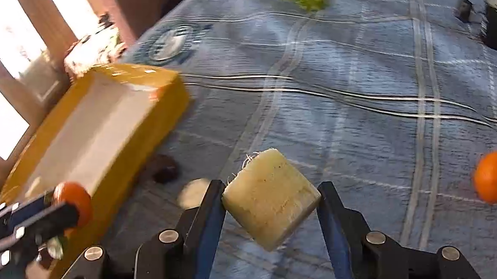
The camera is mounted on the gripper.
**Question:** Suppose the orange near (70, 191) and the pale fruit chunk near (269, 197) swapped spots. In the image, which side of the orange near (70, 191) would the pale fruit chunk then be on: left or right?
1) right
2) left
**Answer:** 2)

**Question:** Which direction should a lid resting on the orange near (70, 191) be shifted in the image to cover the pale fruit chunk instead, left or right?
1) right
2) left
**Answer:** 1)

